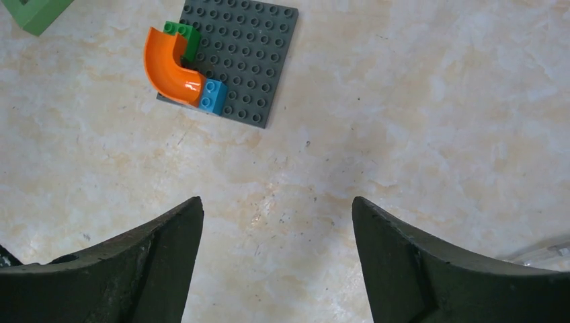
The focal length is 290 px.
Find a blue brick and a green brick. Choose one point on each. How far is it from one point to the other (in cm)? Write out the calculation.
Blue brick: at (214, 96), depth ≈ 28.6 cm
Green brick: at (185, 32), depth ≈ 29.2 cm
Difference across the image ≈ 7.3 cm
Depth difference = 29.2 − 28.6 = 0.6 cm
Distance = √(difference across the image² + depth difference²) = √(7.3² + 0.6²) = 7.3 cm
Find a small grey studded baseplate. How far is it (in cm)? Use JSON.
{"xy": [259, 54], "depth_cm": 30.4}
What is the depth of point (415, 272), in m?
0.079
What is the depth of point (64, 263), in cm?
6.9
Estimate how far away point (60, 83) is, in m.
0.356
